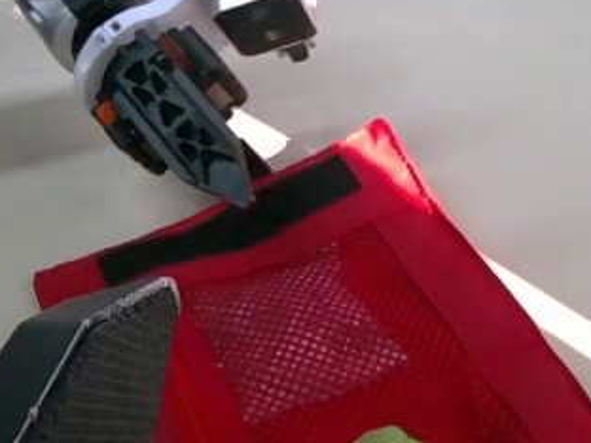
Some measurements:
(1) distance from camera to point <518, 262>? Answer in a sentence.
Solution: Point <518, 262> lies at roughly 33.2 centimetres from the camera.
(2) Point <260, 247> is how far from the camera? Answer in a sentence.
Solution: Point <260, 247> has a depth from the camera of 34.1 centimetres.
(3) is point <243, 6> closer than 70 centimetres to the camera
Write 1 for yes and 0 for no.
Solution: 1
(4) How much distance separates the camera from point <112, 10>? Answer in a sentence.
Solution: The depth of point <112, 10> is 35.9 centimetres.
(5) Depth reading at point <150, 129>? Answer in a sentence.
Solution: Point <150, 129> has a depth from the camera of 32.2 centimetres.
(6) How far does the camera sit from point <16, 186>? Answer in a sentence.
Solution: Measured from the camera, point <16, 186> is 38.7 centimetres away.
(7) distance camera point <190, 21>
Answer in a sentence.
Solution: The camera depth at point <190, 21> is 34.5 centimetres.
